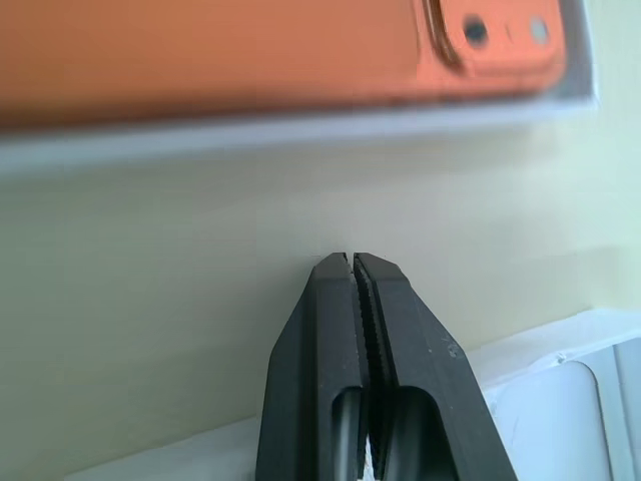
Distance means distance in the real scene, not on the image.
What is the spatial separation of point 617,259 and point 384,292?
10.7 cm

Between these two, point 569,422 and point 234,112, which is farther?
point 569,422

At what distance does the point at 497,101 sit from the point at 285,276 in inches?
2.74

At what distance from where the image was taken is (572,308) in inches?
4.74

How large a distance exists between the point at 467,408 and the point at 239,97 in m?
0.068

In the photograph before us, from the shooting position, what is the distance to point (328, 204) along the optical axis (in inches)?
3.95

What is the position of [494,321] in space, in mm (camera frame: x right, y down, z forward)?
(51, 23, 112)

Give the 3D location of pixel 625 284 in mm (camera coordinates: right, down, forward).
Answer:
(104, 15, 132)

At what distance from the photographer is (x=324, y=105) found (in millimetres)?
85

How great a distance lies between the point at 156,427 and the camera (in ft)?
0.277

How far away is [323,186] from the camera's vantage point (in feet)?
0.328

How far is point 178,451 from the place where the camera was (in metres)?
0.084

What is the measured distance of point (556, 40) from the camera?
3.93 inches

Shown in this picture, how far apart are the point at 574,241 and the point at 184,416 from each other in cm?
12.5

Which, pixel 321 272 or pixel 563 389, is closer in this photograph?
pixel 321 272

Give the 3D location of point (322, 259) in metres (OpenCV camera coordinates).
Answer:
(0.001, 0.005, 0.098)

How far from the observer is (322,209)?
0.100 m

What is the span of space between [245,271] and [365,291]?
1.23 inches

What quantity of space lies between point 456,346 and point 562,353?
55 mm

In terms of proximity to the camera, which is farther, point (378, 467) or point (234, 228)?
point (234, 228)

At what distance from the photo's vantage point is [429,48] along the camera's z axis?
9.1cm
